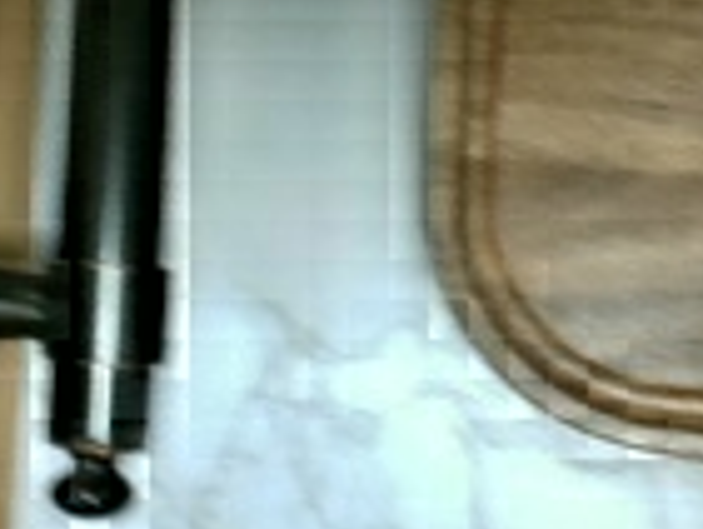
Looking at this photo, what's the depth of the spot at (371, 107)? (in m)
Answer: 0.376
The spot at (271, 247) from the spot at (511, 57), distance? (in m)
Answer: 0.074
Say the depth of the spot at (201, 2). (in m)
Answer: 0.381
camera to the spot at (251, 336) distance pls
(in m)
Answer: 0.379
Estimate the real-world distance between the spot at (396, 122) and the spot at (201, 2). (in m)
Answer: 0.057
In the actual world, the spot at (371, 107) is how far from the spot at (521, 266)? (in m)
Answer: 0.055
What's the depth to the spot at (396, 122)? (in m)
Answer: 0.375
